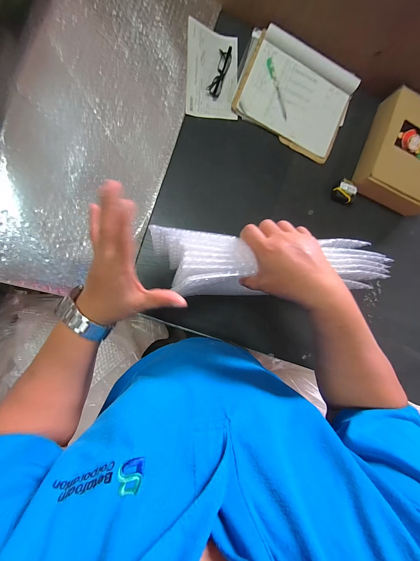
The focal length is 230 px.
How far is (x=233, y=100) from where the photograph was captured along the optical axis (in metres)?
0.601

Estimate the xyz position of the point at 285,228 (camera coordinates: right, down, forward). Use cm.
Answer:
(9.4, -6.5, 28.9)

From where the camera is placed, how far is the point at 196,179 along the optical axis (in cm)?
62.9

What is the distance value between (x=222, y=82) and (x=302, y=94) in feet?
0.732

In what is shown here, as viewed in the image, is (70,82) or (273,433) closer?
(273,433)

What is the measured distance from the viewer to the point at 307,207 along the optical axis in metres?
0.658

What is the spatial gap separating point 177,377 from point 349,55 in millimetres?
930

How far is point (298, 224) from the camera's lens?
662 mm

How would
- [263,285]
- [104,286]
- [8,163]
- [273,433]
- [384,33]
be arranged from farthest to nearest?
1. [384,33]
2. [8,163]
3. [263,285]
4. [104,286]
5. [273,433]

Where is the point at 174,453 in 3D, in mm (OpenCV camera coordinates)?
(-28, 136, 182)

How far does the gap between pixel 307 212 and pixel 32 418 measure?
71.0 centimetres

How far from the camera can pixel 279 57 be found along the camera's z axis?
2.009 ft

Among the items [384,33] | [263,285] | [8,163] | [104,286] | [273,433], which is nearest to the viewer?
[273,433]

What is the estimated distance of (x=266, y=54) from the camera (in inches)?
23.88

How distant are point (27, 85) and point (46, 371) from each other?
0.537 meters

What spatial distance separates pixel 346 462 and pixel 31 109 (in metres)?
0.706

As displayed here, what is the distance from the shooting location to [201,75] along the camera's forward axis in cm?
59.1

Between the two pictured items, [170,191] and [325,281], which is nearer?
[325,281]

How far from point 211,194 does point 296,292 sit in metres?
0.475

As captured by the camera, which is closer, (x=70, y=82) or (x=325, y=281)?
(x=325, y=281)

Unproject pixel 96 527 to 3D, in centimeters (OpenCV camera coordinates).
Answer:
(-6.9, 15.0, 14.0)

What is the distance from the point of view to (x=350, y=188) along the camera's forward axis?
24.77 inches

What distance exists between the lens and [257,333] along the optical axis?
0.630 m
